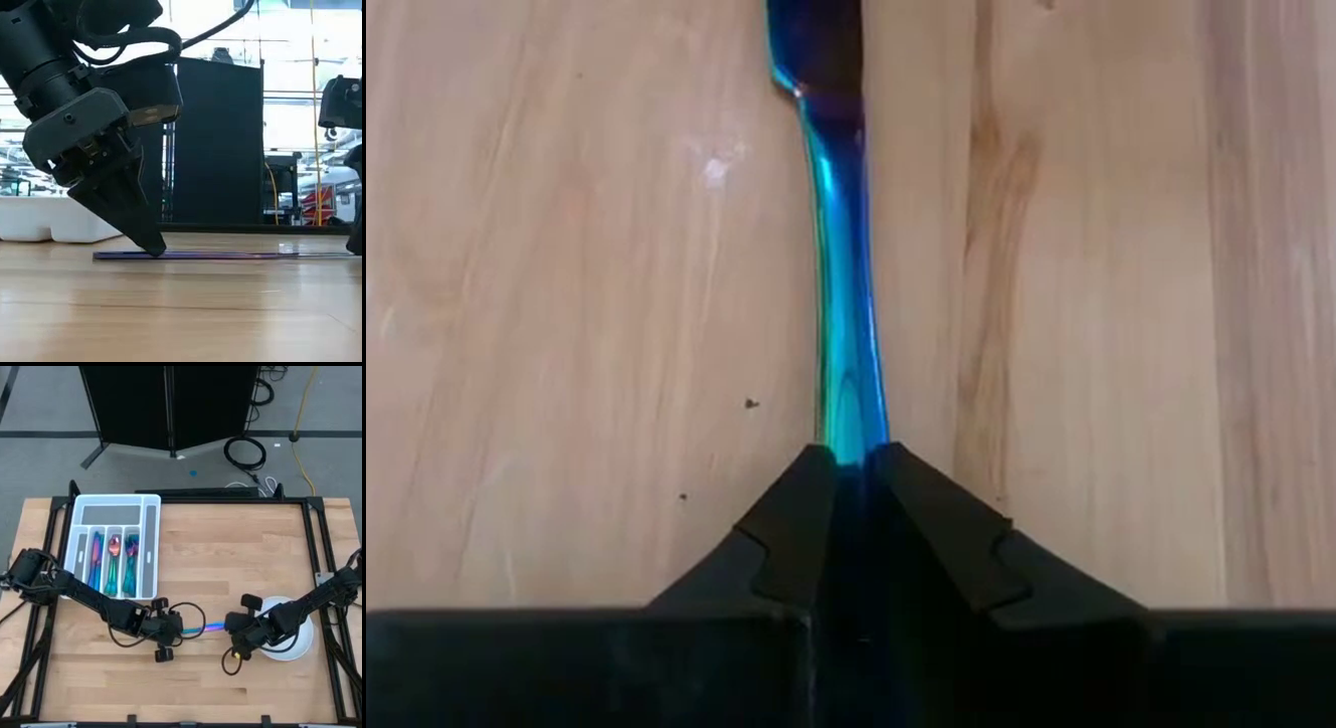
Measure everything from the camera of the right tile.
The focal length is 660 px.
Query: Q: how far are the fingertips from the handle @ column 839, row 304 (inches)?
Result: 1.4
